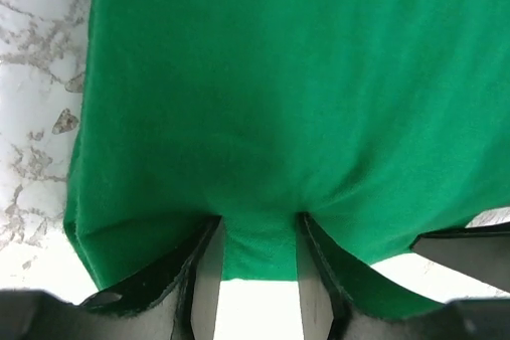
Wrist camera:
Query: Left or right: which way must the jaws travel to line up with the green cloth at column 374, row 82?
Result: Right
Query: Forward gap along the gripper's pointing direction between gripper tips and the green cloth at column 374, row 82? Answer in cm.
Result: 2.9 cm
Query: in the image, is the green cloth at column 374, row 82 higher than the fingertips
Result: Yes
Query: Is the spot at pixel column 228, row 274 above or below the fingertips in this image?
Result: Below
